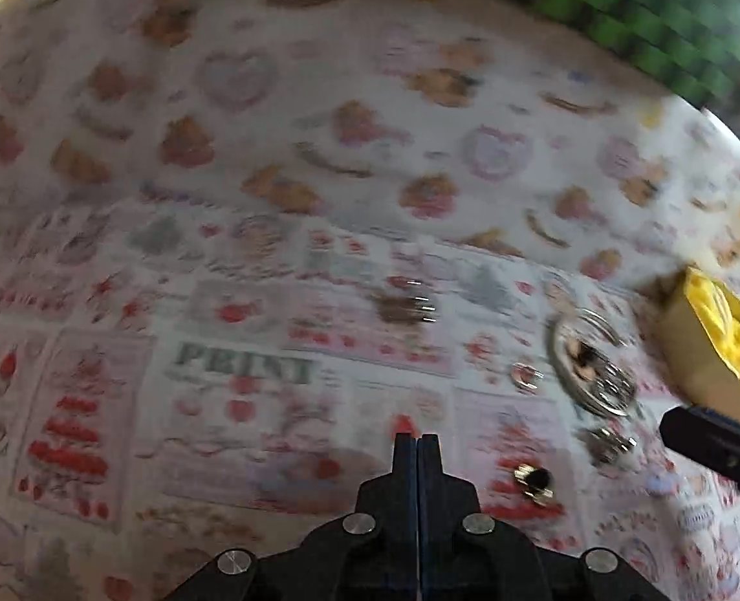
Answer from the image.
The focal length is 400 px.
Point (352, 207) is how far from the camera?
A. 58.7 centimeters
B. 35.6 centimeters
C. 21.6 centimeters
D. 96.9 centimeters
C
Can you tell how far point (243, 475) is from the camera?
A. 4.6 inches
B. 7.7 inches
A
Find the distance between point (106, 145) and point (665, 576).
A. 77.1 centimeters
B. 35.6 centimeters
B
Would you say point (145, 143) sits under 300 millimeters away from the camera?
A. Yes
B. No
A
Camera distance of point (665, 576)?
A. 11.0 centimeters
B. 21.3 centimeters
A
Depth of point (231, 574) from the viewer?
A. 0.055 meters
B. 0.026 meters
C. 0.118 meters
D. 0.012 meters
A
